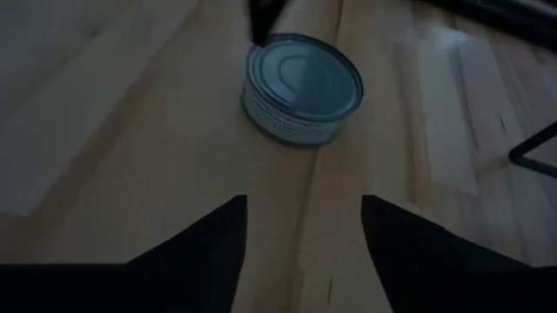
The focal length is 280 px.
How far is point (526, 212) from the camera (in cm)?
22.4
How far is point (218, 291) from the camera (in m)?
0.07
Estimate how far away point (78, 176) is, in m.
0.15
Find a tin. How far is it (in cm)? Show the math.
Location: (302, 87)
Opposite edges: (247, 64), (349, 115)
Size in the image = sqrt((349 - 247)^2 + (115 - 64)^2) = 114 px
True size: about 7.7 cm
Depth = focal length * true size / size in the image = 280 * 7.7 / 114 = 18.9 cm
